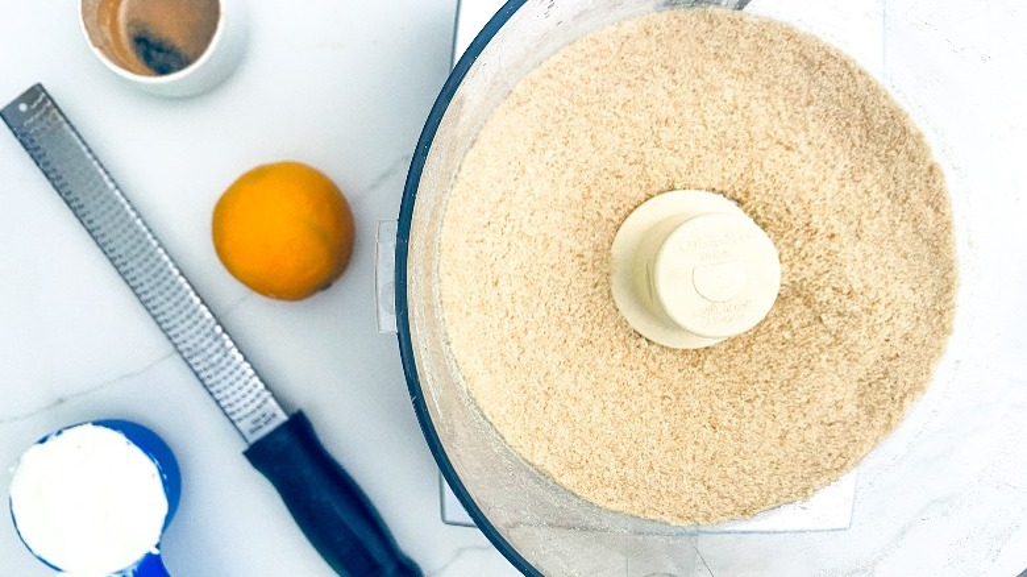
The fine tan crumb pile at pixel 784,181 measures 208 millimetres across.
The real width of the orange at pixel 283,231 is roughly 67 millimetres.
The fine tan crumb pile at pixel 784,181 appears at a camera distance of 441 millimetres.
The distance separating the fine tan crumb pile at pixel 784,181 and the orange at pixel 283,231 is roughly 225 millimetres.
